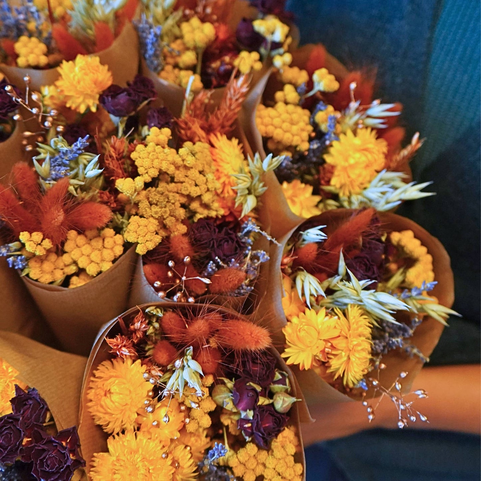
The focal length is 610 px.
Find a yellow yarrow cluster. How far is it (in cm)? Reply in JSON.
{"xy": [94, 249], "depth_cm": 36.9}
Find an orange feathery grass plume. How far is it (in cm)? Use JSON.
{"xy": [220, 116], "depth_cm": 42.1}
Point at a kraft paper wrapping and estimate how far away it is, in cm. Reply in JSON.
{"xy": [101, 353], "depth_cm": 36.4}
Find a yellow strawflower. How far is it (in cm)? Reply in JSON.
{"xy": [351, 346], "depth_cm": 38.9}
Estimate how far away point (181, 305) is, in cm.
36.9
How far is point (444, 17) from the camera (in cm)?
52.5
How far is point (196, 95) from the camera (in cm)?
43.5
